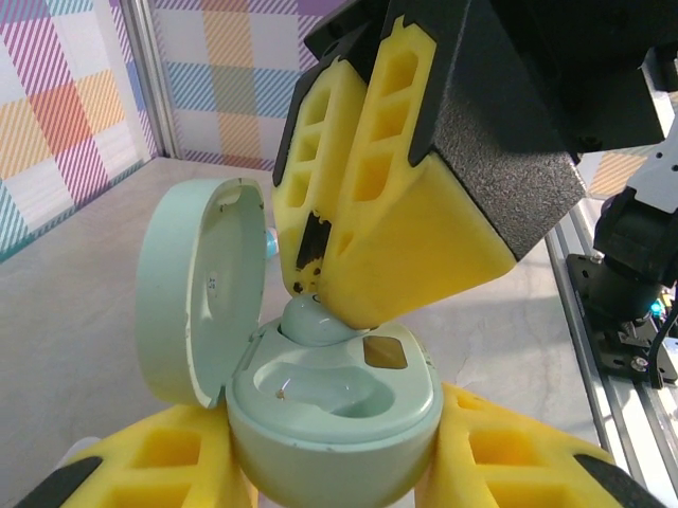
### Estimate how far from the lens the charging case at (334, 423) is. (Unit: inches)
Maybe 2.8 in.

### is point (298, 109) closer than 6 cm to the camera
nope

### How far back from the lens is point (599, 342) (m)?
The depth is 0.435 m.

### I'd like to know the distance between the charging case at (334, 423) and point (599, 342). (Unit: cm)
I'd say 46.4 cm.

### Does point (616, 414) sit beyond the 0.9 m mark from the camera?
nope

